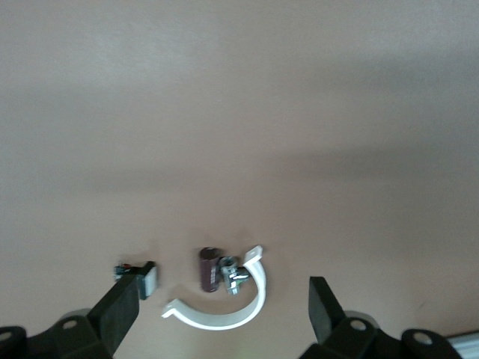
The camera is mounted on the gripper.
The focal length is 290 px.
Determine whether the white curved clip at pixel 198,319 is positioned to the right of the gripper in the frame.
nope
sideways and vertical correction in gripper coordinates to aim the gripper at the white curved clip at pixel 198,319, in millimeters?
It's 60 millimeters to the left and 185 millimeters down in the gripper's frame.
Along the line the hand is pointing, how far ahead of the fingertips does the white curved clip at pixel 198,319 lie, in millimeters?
Estimated 287 millimeters.
